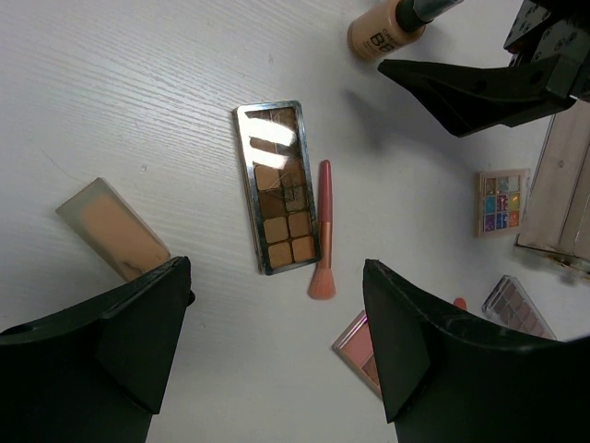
Which direction, left or right as seen by the camera, moves the brown palette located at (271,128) horizontally farther from the frosted beige bottle located at (375,34)?
1) right
2) left
2) left

If the arm was aimed at the brown palette but stopped at the frosted beige bottle located at (375,34), on which side of its target did it miss, right or left?
1) right
2) left
1) right

